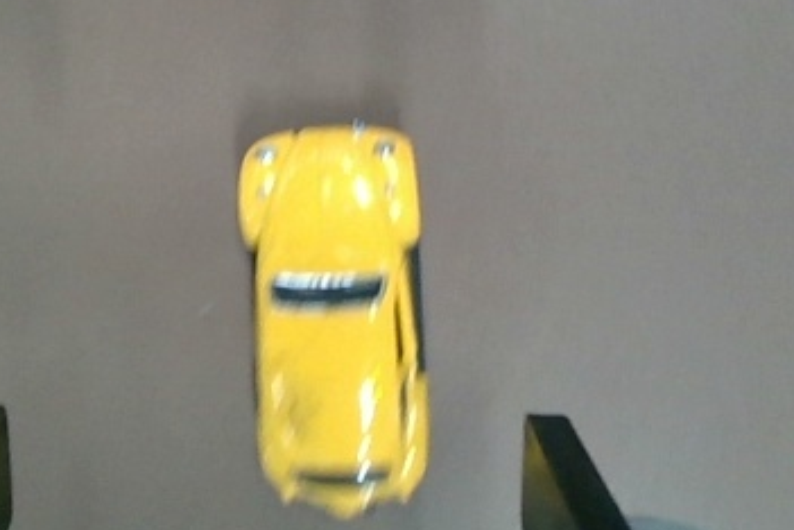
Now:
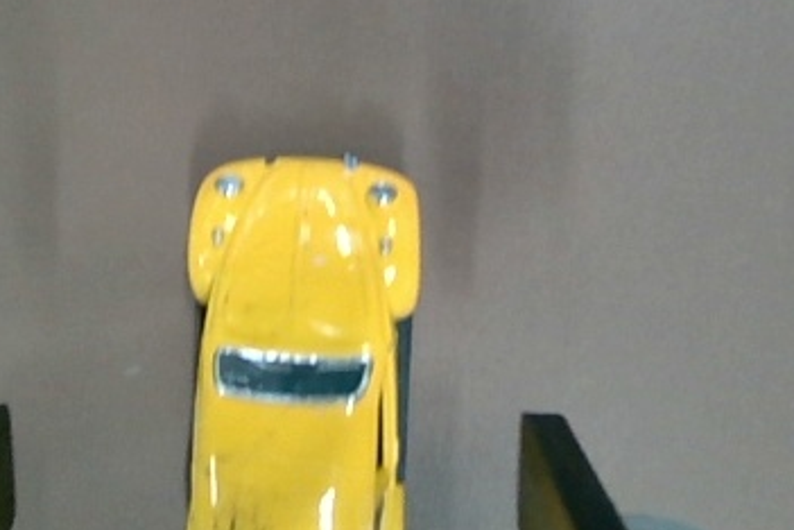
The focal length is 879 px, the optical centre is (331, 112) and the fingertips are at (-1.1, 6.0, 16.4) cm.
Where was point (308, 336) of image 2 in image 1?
[337, 261]
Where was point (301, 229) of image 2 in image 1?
[324, 183]
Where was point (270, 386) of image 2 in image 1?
[311, 301]
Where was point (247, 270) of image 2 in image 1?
[286, 217]
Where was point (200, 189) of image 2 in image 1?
[243, 160]
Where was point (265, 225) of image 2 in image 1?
[296, 182]
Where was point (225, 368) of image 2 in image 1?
[276, 291]
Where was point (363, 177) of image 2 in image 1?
[369, 137]
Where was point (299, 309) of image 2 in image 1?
[328, 242]
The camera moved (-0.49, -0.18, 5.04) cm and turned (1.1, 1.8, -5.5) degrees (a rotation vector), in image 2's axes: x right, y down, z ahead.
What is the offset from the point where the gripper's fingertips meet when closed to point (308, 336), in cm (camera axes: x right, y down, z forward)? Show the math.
In image 1: (337, 261)
Lens distortion: small
Corrected for the turn = (337, 261) rotated by (-1.1, -1.8, 5.5) degrees = (294, 277)
Disparity in y = 277 − 336 = -59 px
Pixels from centre = 277 − 112 = 165 px
Depth = (focal length × move down − pixels from centre × move ahead) ÷ disparity = (879 × (-0.18) − 165 × 5.04) ÷ (-59) = (-158.22 − 831.6) ÷ (-59) = -989.82 ÷ (-59) = 16.8 cm
Right of the camera = (x − centre x) × depth ÷ focal length = (308 − 331) × 16.8 ÷ 879 = -0.4 cm
Down from the camera = (y − centre y) × depth ÷ focal length = (336 − 112) × 16.8 ÷ 879 = 4.3 cm
Offset = (right, down, depth) − fingertips = (-0.4, 4.3, 16.8) − (-1.1, 6.0, 16.4) = (0.7, -1.7, 0.4) cm
Between the fingers? maybe
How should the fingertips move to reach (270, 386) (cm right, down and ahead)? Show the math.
In image 1: (311, 301)
Lens distortion: small
Corrected for the turn = (311, 301) rotated by (-1.1, -1.8, 5.5) degrees = (264, 315)
Disparity in y = 315 − 386 = -71 px
Pixels from centre = 315 − 112 = 203 px
Depth = (focal length × move down − pixels from centre × move ahead) ÷ disparity = (879 × (-0.18) − 203 × 5.04) ÷ (-71) = (-158.22 − 1023.12) ÷ (-71) = -1181.34 ÷ (-71) = 16.6 cm
Right of the camera = (x − centre x) × depth ÷ focal length = (270 − 331) × 16.6 ÷ 879 = -1.2 cm
Down from the camera = (y − centre y) × depth ÷ focal length = (386 − 112) × 16.6 ÷ 879 = 5.2 cm
Offset = (right, down, depth) − fingertips = (-1.2, 5.2, 16.6) − (-1.1, 6.0, 16.4) = (-0.1, -0.8, 0.2) cm
Between the fingers? yes
